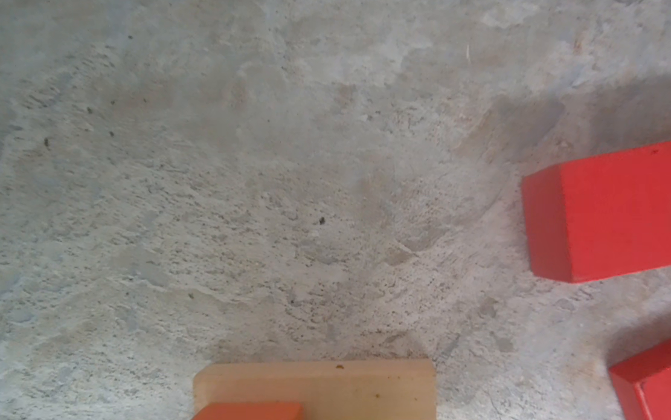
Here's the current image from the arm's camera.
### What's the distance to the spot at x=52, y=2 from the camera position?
Around 14.8 cm.

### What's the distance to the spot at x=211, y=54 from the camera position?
Around 14.1 cm.

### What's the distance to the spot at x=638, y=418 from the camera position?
Around 10.9 cm.

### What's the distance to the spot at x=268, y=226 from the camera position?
Around 13.6 cm.

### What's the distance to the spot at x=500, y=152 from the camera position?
Around 12.8 cm.

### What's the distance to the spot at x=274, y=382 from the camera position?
Around 11.9 cm.

